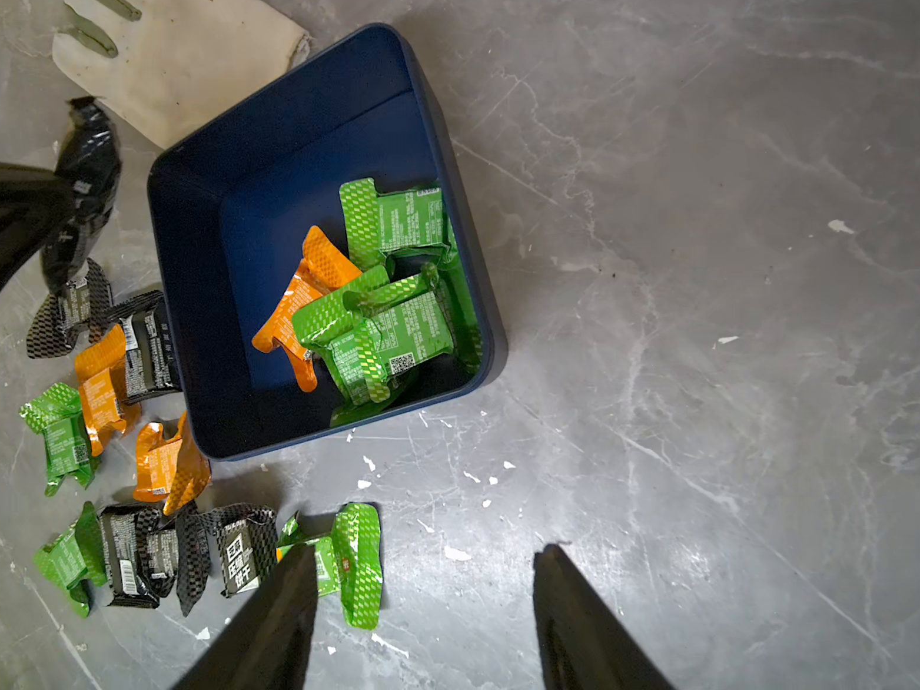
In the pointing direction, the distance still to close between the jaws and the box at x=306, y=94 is 9 inches.
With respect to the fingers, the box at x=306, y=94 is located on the left.
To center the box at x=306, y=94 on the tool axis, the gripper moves 3 inches to the left and 4 inches up.
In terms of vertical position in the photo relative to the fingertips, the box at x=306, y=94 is further up.
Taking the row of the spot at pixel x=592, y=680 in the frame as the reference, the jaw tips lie above it.
